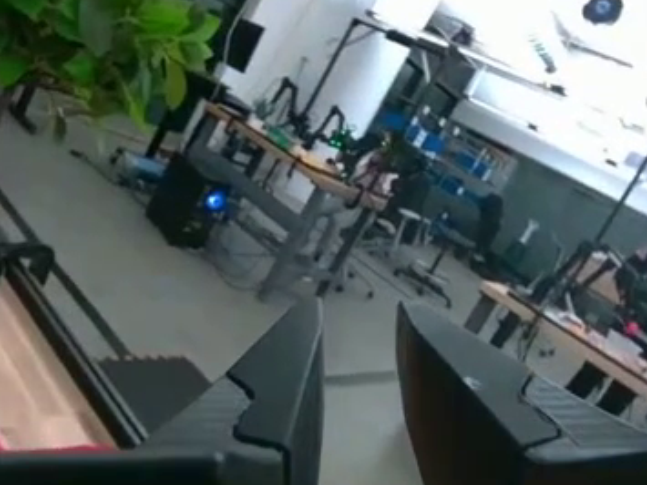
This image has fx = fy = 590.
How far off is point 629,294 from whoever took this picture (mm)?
Looks like 2997 mm.
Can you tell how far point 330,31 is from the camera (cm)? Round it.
Estimated at 511 cm.
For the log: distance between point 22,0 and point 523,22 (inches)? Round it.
My estimate is 200 in.
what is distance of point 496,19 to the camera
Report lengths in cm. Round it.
It's roughly 489 cm from the lens.
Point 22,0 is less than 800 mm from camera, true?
Yes
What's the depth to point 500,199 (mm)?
Its depth is about 4947 mm.
